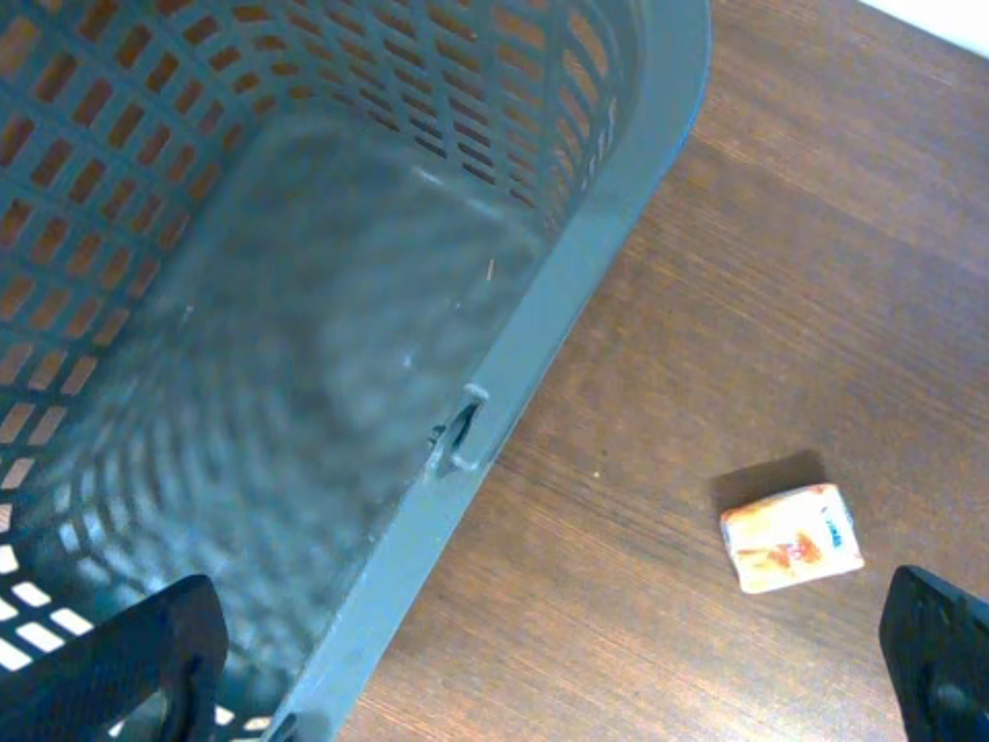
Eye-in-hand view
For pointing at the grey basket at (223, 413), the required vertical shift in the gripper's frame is down.
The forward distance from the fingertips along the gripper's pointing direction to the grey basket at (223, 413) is 31.1 centimeters.
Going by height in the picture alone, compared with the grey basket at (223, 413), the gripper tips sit lower.
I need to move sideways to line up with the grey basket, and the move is 22.1 centimeters to the left.
